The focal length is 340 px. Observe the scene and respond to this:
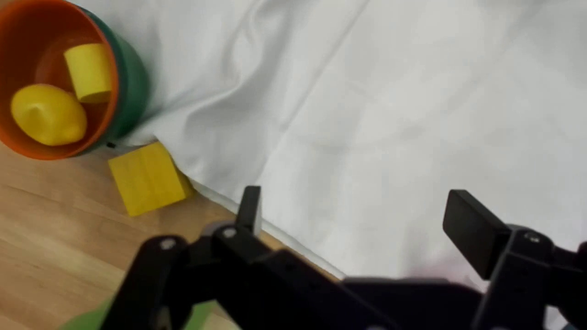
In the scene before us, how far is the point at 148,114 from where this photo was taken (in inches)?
11.77

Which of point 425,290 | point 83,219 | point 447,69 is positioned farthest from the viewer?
point 83,219

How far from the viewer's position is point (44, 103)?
0.809ft

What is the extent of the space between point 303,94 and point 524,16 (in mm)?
194

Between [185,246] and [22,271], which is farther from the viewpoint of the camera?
[22,271]

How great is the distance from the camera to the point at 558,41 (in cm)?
27.8

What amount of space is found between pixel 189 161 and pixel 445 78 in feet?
0.764

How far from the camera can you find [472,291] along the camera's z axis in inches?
3.64

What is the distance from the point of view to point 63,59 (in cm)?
29.2

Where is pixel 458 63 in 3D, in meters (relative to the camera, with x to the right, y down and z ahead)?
(0.140, -0.087, 0.287)

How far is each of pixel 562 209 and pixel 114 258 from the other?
0.412 m

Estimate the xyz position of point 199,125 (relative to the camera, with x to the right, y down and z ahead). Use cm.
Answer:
(-8.3, -3.4, 29.5)

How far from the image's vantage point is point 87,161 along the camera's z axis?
32.0cm

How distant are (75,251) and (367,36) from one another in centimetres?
34.4

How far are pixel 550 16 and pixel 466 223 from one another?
245 millimetres

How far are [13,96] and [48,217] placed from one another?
0.403 feet

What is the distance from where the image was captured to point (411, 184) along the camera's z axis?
30.0 centimetres

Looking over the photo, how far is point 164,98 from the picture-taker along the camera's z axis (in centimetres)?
29.4

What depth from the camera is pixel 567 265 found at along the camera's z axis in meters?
0.110

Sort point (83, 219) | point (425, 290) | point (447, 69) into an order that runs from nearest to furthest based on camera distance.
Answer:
point (425, 290)
point (447, 69)
point (83, 219)

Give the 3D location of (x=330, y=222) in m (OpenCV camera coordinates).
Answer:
(0.034, 0.053, 0.308)

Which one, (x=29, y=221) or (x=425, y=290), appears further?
(x=29, y=221)

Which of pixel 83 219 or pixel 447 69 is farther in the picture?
pixel 83 219
